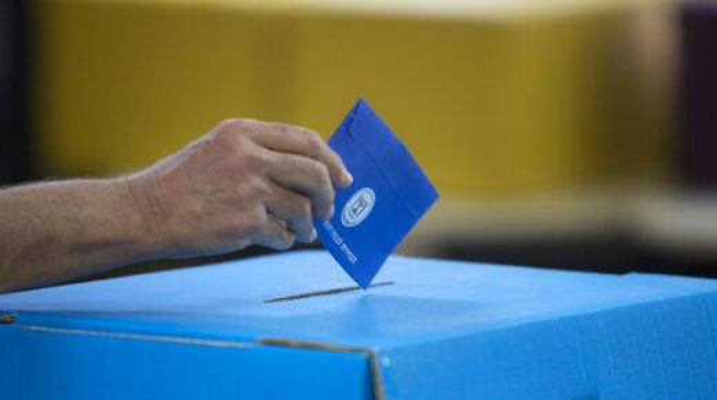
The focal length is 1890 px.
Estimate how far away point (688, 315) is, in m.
1.33
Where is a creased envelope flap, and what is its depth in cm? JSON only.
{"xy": [392, 159], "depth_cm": 132.4}
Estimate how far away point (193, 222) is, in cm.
128.8
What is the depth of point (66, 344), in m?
1.22
